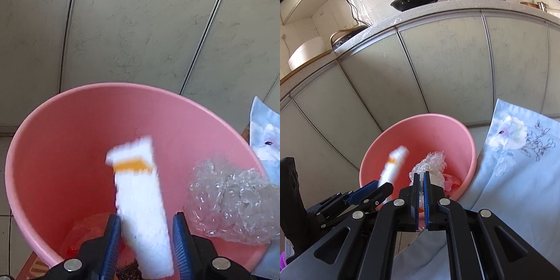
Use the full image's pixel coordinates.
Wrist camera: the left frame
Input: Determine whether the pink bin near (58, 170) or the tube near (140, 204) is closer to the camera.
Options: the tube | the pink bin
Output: the tube
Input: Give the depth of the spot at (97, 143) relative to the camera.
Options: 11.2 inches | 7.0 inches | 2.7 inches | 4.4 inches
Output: 11.2 inches
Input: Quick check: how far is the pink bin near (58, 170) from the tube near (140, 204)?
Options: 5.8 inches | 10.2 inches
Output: 5.8 inches
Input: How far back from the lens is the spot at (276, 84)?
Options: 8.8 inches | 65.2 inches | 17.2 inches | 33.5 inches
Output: 33.5 inches
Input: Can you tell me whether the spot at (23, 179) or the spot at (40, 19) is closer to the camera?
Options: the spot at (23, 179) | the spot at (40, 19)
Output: the spot at (23, 179)
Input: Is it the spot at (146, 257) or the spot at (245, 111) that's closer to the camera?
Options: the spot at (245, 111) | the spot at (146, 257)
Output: the spot at (146, 257)
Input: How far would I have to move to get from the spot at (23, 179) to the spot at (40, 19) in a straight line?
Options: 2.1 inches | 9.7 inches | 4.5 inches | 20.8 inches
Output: 20.8 inches
